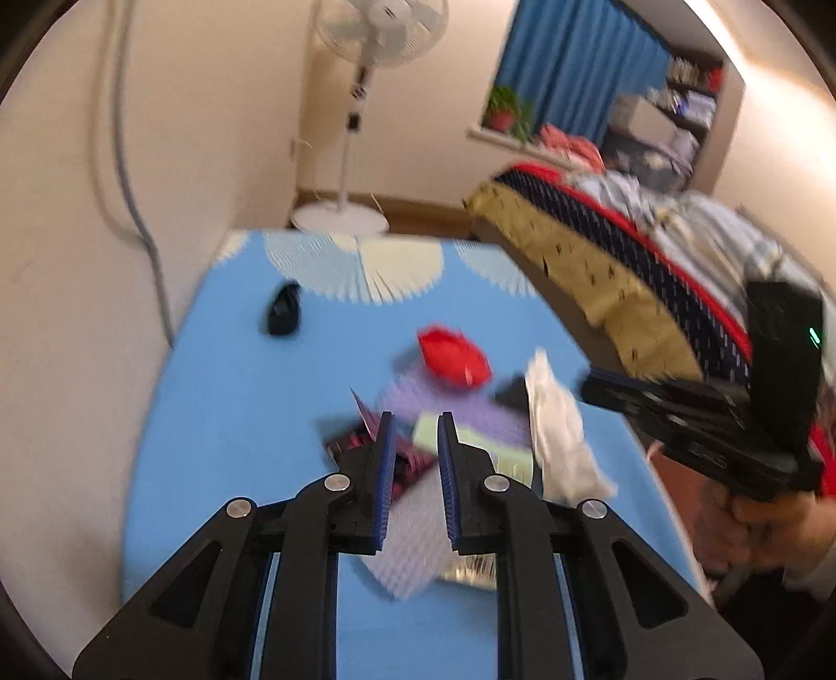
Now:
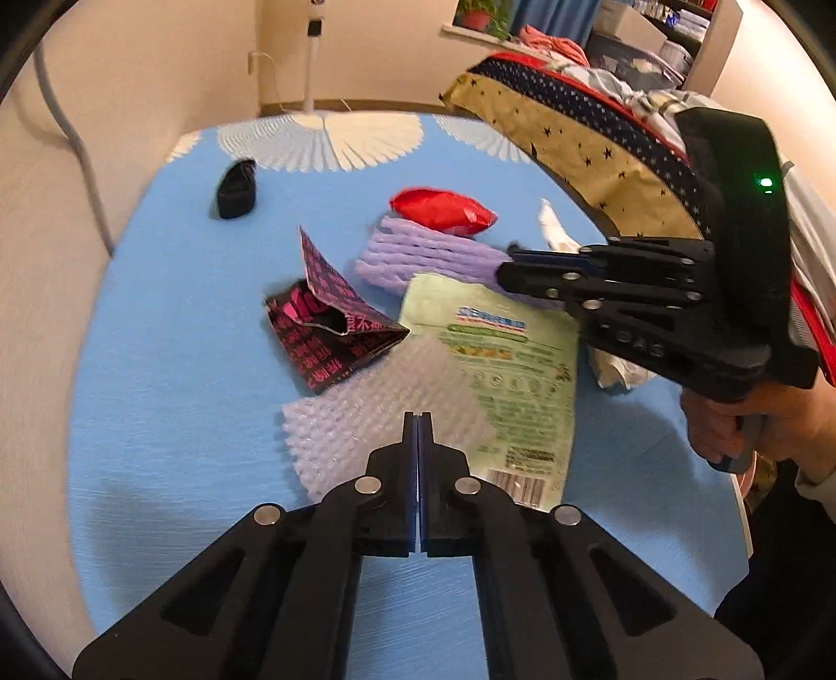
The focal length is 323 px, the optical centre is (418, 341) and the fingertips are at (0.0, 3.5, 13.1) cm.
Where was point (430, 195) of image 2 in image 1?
[446, 339]
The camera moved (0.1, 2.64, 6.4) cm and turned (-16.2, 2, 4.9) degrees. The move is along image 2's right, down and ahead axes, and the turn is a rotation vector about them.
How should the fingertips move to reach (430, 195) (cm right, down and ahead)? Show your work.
Same point in image 1: (446, 339)
Lens distortion: too large to triangulate
Depth ≈ 22.9 cm
Right of the camera ≈ 0.9 cm
Down from the camera ≈ -11.2 cm
Offset = (right, down, depth) - fingertips = (0.9, -11.2, 22.9) - (0.0, 3.5, 13.1) = (0.9, -14.7, 9.8) cm
Between the fingers? no
